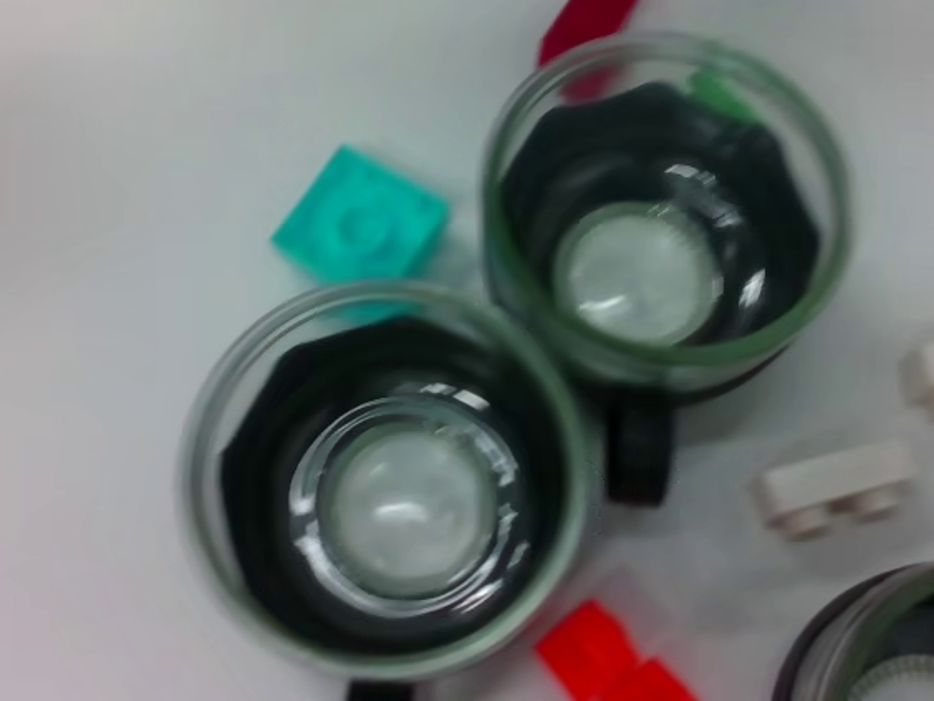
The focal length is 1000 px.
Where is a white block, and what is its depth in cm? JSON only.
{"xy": [858, 481], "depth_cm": 22.1}
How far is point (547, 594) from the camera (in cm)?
19.9
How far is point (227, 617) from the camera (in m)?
0.23
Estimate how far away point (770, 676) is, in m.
0.22
